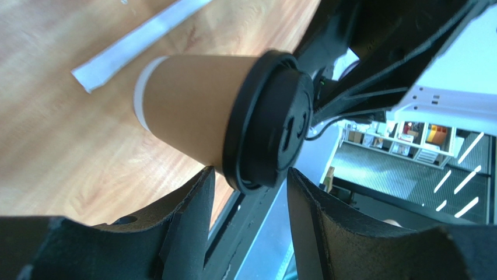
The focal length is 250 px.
Operator: Forward gap along the gripper's pointing direction between gripper tips and the white wrapped straw near 134,44? [cm] Format: JSON
Robot: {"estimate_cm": 6.8}
Operator: How far are the tips of the gripper jaws from the black lid near 274,129? [cm] Format: JSON
Robot: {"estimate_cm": 3.9}
Operator: In the photo, does the white wrapped straw near 134,44 appear to the left of the hand? Format: JSON
Robot: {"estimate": true}
